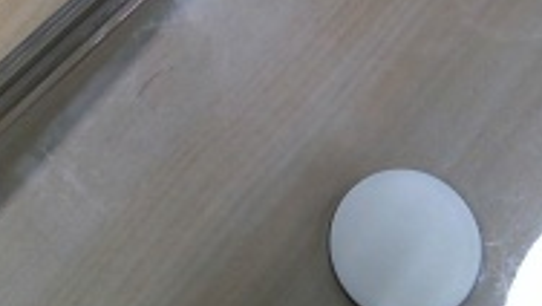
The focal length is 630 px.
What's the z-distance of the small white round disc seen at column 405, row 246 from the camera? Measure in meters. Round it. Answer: I'd estimate 0.15 m.
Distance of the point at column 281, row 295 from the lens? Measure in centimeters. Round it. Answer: I'd say 15 cm.
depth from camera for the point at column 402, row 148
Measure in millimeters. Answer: Its depth is about 160 mm.
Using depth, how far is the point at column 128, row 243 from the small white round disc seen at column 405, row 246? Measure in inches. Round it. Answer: ~3 in
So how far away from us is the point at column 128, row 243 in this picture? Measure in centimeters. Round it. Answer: About 15 cm.
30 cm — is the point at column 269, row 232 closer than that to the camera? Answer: Yes.
